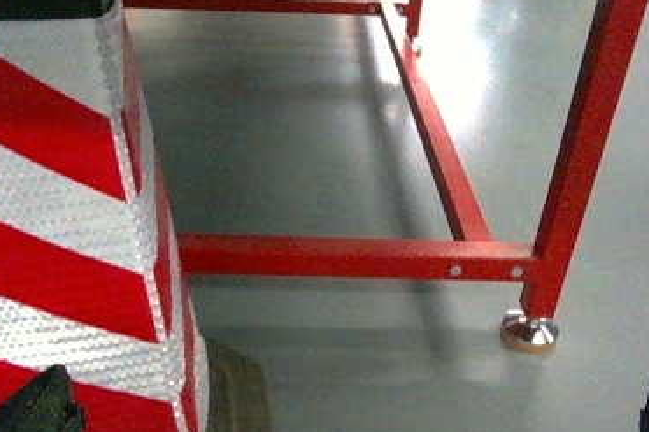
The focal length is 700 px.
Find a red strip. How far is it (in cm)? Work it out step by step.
Location: (14, 111)
Edge pixels: (23, 155), (58, 92)
Size in the image = sqrt((58 - 23)^2 + (155 - 92)^2) = 72 px
Physical size ≈ 5.4 cm
Depth = focal length * physical size / size in the image = 700 * 5.4 / 72 = 52.5 cm
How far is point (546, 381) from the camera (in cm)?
93.0
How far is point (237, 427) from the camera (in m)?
0.802
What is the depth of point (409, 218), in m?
1.268
